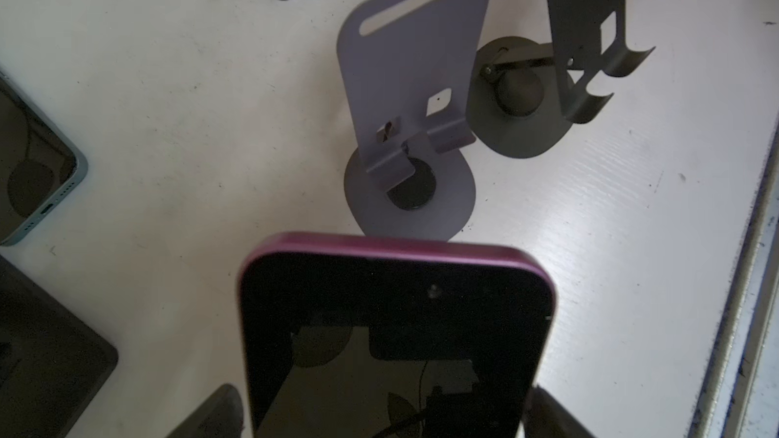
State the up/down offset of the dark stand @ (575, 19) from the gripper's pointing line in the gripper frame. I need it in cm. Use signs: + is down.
-9.7
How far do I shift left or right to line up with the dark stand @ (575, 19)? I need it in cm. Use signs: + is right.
8.9
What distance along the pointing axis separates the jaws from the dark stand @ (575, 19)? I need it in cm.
11.1
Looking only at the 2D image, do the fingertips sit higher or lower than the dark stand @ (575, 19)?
lower
